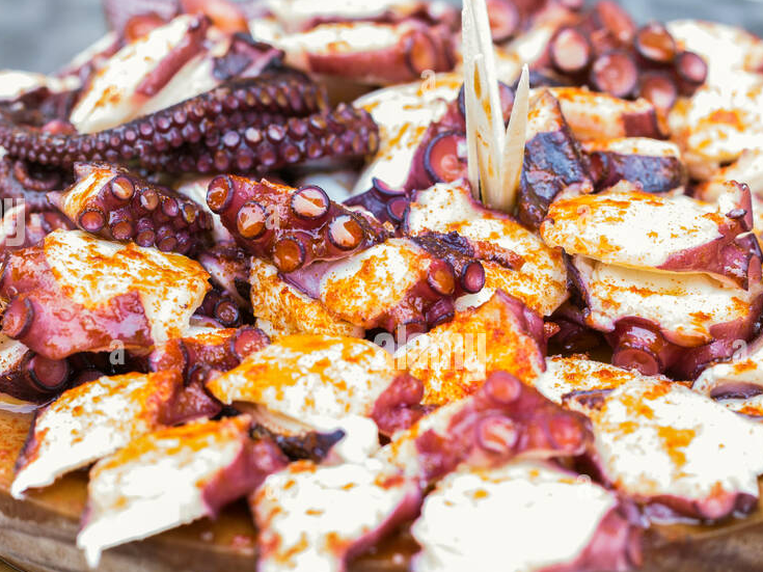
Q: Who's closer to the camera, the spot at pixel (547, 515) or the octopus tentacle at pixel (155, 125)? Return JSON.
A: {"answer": "spot at pixel (547, 515)"}
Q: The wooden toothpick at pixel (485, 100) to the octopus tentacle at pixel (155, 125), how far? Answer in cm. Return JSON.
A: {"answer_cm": 6.0}
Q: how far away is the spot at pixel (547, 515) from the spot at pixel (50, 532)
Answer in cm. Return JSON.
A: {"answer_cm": 8.0}
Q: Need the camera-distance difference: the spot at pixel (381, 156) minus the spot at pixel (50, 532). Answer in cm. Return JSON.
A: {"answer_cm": 5.8}
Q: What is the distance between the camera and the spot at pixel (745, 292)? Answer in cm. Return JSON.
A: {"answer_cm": 31.5}
